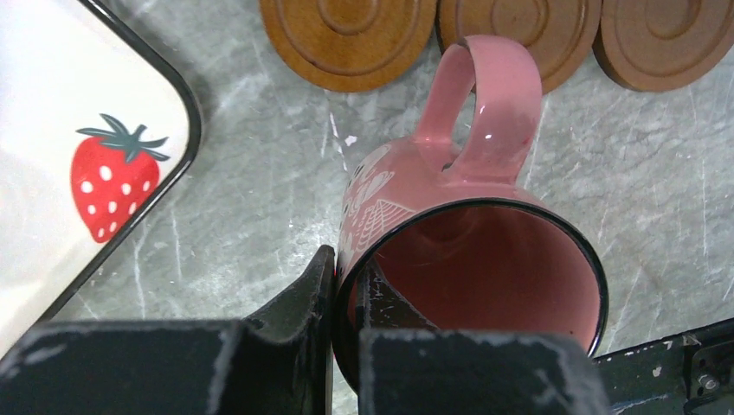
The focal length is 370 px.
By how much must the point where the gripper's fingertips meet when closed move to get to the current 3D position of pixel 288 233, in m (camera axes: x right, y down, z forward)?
(-0.052, 0.000, 0.130)

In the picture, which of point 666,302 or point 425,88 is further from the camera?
point 666,302

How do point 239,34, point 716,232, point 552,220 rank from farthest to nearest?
point 716,232 > point 239,34 > point 552,220

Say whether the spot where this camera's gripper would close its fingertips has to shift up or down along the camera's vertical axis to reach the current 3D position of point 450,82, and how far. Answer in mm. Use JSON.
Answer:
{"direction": "up", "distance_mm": 67}

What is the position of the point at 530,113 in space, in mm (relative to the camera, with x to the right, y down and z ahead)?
(44, -26, 99)

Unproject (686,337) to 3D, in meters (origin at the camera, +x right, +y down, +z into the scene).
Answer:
(0.309, 0.123, 0.355)

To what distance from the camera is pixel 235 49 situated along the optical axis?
0.238 meters

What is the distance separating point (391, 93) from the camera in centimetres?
25.7

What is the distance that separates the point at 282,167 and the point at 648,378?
0.403 meters

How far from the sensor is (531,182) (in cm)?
28.9

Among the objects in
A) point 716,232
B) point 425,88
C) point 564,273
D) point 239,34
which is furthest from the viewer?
point 716,232

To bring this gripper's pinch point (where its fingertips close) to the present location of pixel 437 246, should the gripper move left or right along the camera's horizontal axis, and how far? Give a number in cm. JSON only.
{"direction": "right", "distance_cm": 4.1}

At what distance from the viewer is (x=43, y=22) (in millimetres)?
218

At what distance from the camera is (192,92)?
0.228 meters

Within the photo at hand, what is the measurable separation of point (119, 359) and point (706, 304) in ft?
1.541

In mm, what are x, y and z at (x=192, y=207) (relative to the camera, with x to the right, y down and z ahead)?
(-123, -2, 265)

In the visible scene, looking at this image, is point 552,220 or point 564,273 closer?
point 552,220

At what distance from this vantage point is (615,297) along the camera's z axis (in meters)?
0.332

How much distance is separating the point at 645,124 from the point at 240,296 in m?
0.341

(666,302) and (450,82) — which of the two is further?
(666,302)

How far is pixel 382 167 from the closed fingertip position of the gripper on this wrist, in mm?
38

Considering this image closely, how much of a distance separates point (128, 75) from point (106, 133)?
4.1cm

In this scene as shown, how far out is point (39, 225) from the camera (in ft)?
0.830

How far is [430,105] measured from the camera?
0.161 m

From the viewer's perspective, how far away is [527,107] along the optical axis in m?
0.098

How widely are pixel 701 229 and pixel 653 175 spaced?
0.249ft

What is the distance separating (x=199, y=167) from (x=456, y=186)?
0.676 feet
